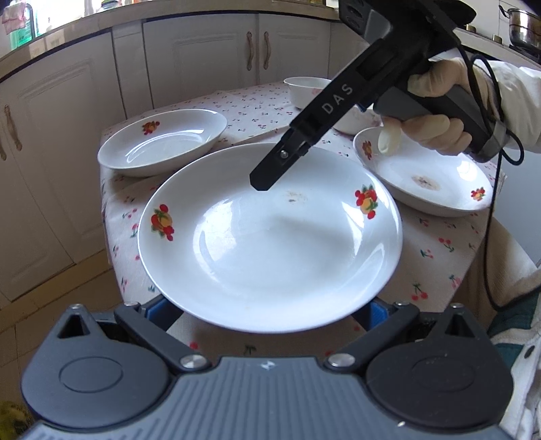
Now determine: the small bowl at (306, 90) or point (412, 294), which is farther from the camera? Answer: the small bowl at (306, 90)
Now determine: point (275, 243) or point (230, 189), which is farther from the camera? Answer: point (230, 189)
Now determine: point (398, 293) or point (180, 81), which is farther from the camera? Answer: point (180, 81)
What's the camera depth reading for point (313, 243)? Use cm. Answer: 17.7 cm
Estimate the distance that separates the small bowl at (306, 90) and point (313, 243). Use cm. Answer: 32.0 cm
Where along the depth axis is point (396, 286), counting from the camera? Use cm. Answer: 16.4 cm
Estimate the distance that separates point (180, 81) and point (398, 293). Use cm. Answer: 76.6 cm
